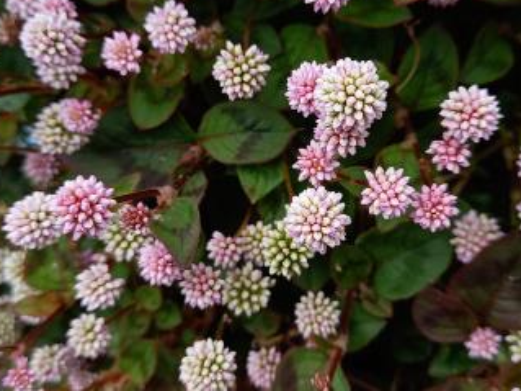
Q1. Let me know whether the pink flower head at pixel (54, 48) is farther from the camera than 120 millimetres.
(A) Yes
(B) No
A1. (A)

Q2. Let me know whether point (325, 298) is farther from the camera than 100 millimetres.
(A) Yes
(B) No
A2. (A)

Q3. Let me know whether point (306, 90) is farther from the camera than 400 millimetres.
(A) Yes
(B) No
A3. (B)

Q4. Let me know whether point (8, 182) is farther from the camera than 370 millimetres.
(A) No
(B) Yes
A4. (A)

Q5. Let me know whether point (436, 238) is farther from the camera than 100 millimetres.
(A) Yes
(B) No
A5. (A)

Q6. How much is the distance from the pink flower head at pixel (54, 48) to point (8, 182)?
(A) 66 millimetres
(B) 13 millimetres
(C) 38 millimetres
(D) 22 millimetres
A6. (C)

